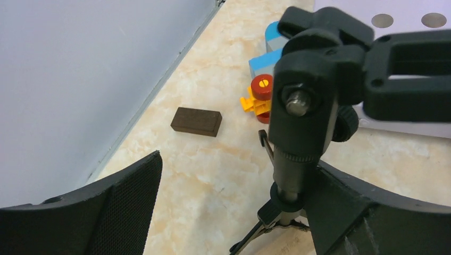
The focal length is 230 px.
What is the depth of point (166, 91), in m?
0.34
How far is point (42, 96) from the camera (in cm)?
26.9
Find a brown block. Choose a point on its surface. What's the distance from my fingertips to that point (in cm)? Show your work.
Where the fingertips would meet: at (229, 157), depth ≈ 14.9 cm
Brown block: at (196, 121), depth ≈ 28.5 cm
Ahead = object depth - fingertip depth = 28.5 - 14.9 = 13.6 cm
Right of the fingertips ≈ -4.1 cm
Down from the fingertips ≈ -2.6 cm
Distance = √(ahead² + right² + down²) = √(13.6² + (-4.1)² + (-2.6)²) = 14.4 cm
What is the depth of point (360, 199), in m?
0.08
